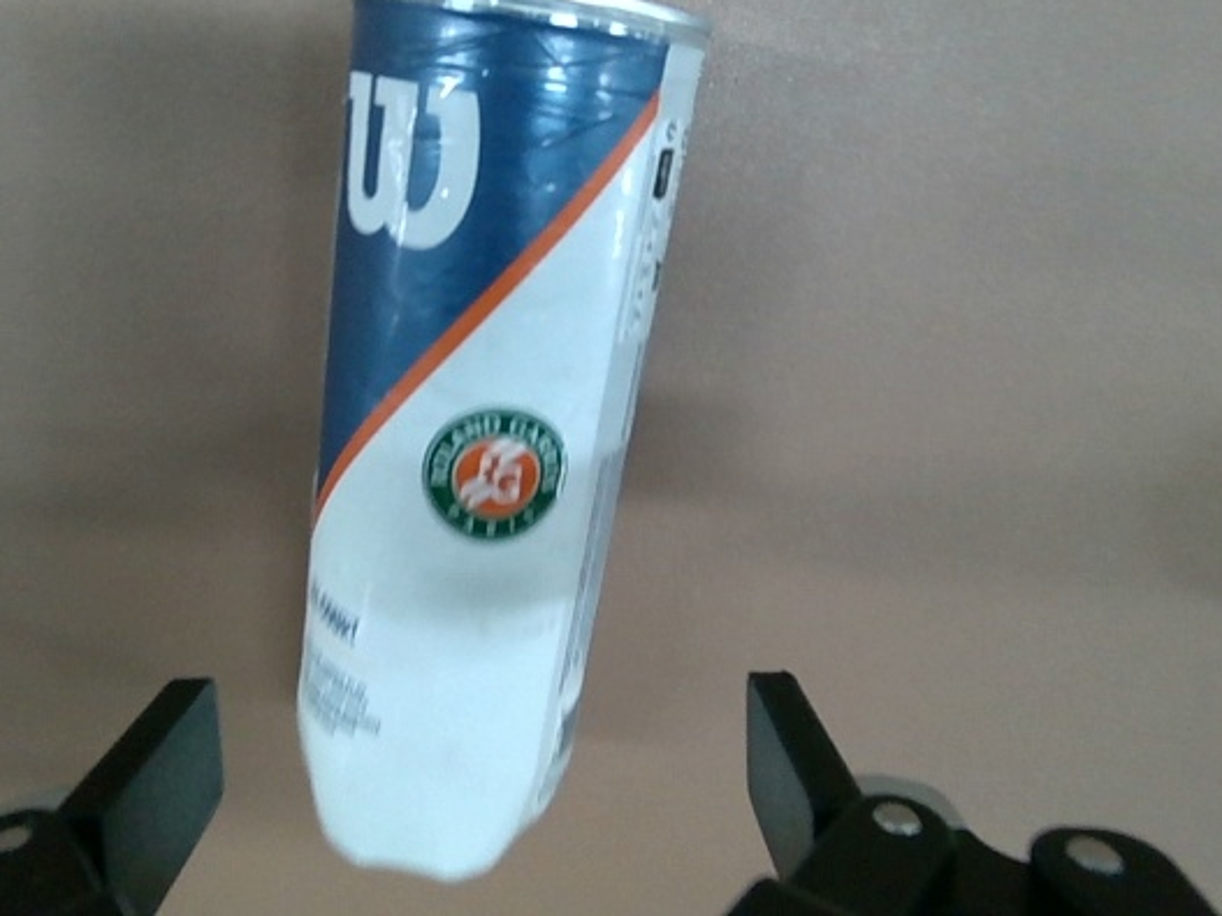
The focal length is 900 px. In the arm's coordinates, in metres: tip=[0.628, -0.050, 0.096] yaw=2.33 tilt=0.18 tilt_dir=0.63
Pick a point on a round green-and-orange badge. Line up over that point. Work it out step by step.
Round green-and-orange badge: pixel (495, 474)
Where the gripper would land: (494, 597)
Error right in the image ≈ 0.000 m
Error up in the image ≈ 0.029 m
Image right, in the arm's axes = (cos(yaw), sin(yaw)) = (cos(2.33), sin(2.33)) = (-0.688, 0.725)
Image up, in the arm's axes = (-sin(yaw), cos(yaw)) = (-0.725, -0.688)
Move = error right × image right + error up × image up = 0.000 × (-0.688, 0.725) + 0.029 × (-0.725, -0.688) = (-0.021, -0.020) m
Goal = tip + move = (0.628, -0.050) + (-0.021, -0.020) = (0.607, -0.070) m
Length of the move = √((-0.021)² + (-0.020)²) = 0.029 m
Lined up before the move (within 0.02 m)? 0.029 ≥ 0.02, so no
